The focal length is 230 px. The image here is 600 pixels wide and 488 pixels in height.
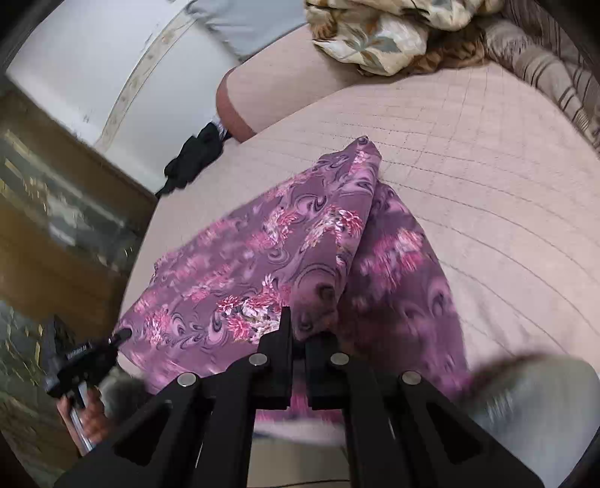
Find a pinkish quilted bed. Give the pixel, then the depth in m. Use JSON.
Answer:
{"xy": [487, 168], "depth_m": 0.171}

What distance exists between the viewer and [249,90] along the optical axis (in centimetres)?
53.7

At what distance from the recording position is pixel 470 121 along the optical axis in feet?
0.678

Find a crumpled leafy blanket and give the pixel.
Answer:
(374, 38)

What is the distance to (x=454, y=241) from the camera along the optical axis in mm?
169

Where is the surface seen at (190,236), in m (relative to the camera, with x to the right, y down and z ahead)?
(-0.252, -0.037, 0.477)

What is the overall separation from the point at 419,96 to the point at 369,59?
168mm

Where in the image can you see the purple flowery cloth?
[285,241]

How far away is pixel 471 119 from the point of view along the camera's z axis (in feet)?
0.675

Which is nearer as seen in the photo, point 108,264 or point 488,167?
point 488,167

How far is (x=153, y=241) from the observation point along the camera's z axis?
0.670 metres

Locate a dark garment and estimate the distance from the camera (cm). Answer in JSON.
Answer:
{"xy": [195, 157], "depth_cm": 64.9}

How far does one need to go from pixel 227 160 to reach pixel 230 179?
147mm

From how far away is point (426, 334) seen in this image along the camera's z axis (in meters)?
0.129

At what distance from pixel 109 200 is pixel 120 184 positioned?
12.2 centimetres

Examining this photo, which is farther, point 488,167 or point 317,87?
point 317,87

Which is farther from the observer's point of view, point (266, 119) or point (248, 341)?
point (266, 119)

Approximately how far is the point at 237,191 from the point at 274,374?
422 millimetres

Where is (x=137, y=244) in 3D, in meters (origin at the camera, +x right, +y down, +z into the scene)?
(-0.941, -0.050, 1.074)

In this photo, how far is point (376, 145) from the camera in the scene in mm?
285

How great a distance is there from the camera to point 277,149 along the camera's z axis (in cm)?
44.6
